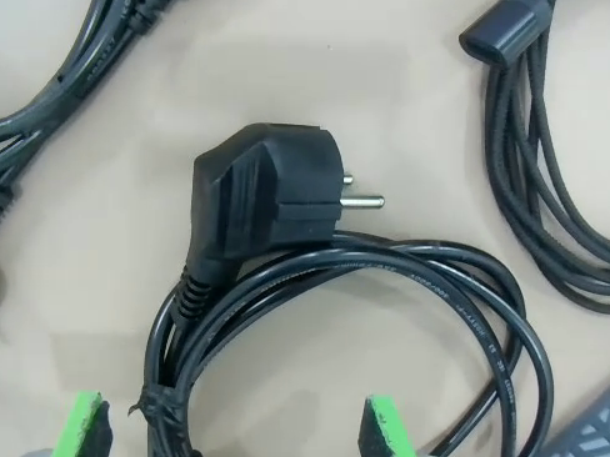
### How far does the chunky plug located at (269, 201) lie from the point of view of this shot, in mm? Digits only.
118

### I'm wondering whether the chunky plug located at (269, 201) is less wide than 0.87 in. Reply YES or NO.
NO.

